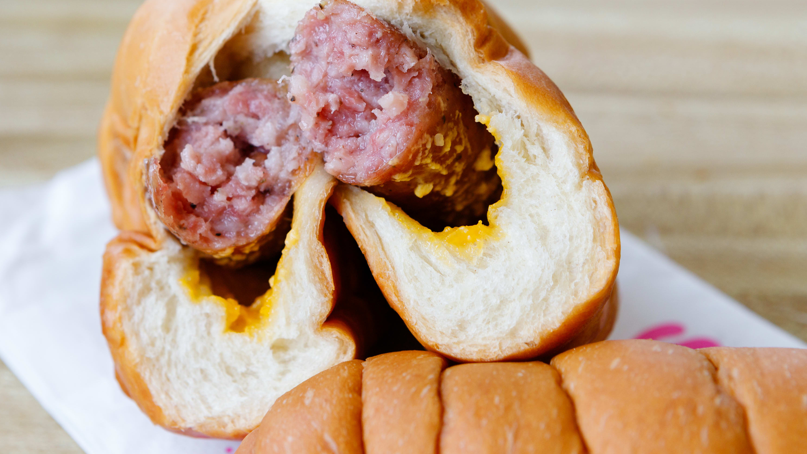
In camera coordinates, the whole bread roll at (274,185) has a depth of 7.6 inches.
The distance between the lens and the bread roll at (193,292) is 7.8 inches.
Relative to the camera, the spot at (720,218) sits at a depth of 10.7 inches.
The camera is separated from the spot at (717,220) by 10.6 inches.
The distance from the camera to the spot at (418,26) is 7.4 inches.
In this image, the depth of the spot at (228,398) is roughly 7.7 inches.
